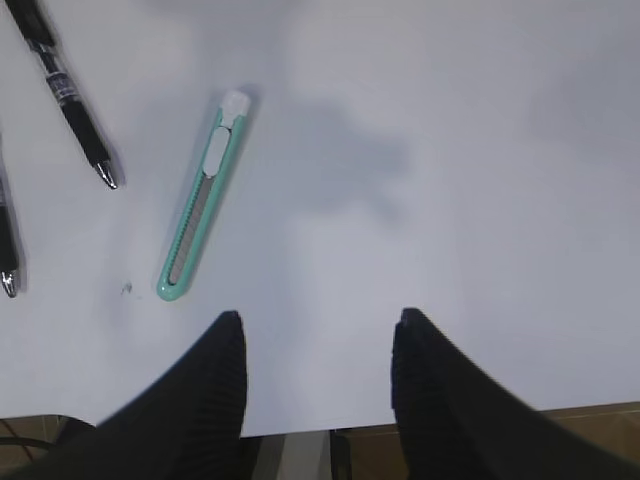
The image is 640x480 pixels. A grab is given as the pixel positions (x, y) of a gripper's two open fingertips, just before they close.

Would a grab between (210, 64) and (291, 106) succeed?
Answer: No

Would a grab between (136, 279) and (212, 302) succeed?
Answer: No

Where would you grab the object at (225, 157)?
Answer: [[175, 186], [235, 209]]

